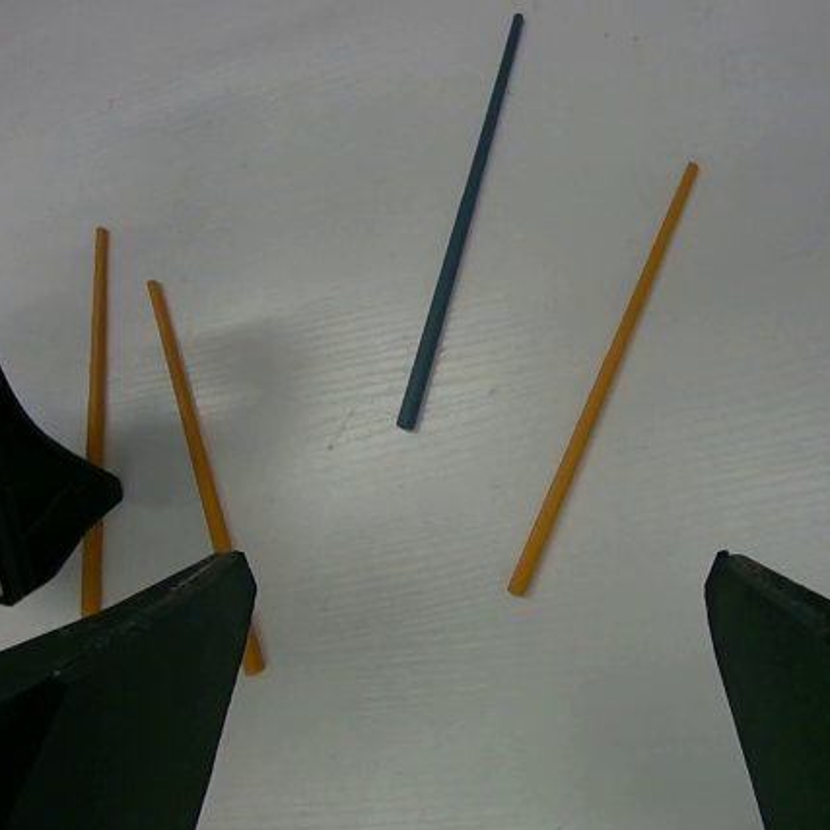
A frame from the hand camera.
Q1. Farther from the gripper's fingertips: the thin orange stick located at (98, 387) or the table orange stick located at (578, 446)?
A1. thin orange stick

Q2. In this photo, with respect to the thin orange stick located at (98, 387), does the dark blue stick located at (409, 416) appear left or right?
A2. right

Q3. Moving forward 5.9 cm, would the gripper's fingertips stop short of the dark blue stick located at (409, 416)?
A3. Yes

